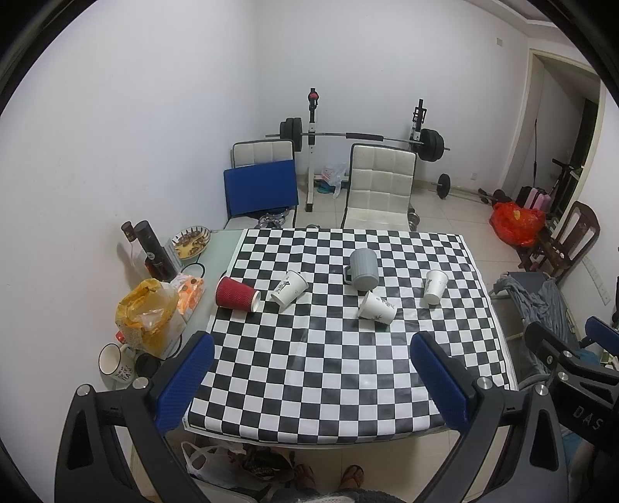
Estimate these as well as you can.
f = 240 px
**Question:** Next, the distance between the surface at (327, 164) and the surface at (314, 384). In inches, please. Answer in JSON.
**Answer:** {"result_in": 91.1}

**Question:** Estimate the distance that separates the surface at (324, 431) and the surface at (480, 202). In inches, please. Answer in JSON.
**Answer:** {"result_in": 126.0}

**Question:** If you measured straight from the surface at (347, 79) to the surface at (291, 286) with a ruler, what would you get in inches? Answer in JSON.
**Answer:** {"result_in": 82.7}

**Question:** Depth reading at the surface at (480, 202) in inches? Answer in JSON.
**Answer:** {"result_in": 97.3}

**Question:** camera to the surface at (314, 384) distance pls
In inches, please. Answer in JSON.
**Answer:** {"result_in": 20.2}

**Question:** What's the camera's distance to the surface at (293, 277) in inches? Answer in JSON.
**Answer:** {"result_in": 25.7}

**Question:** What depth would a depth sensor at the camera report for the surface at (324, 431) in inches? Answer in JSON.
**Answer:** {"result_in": 17.0}

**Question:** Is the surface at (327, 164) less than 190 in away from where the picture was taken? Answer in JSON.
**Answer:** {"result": true}

